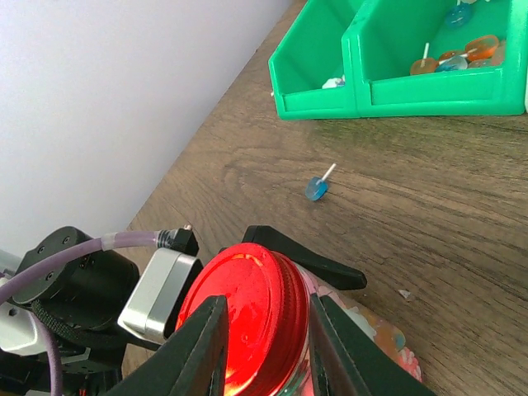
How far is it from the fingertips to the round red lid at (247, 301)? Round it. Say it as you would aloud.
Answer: three centimetres
